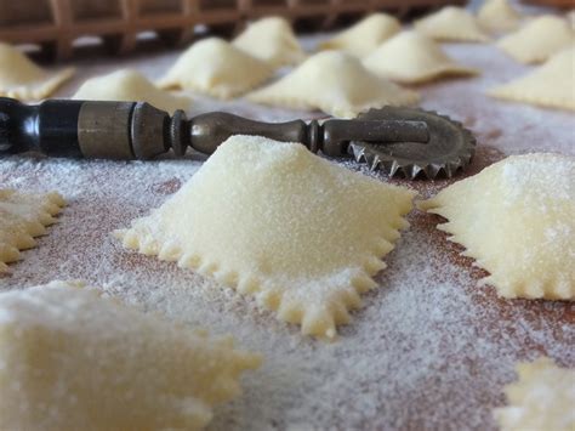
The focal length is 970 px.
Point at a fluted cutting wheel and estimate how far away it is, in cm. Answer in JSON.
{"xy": [416, 154], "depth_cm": 27.2}
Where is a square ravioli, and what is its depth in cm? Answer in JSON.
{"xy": [279, 228], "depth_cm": 22.6}
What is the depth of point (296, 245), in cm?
22.4
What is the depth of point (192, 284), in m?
0.227
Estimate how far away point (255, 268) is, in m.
0.222
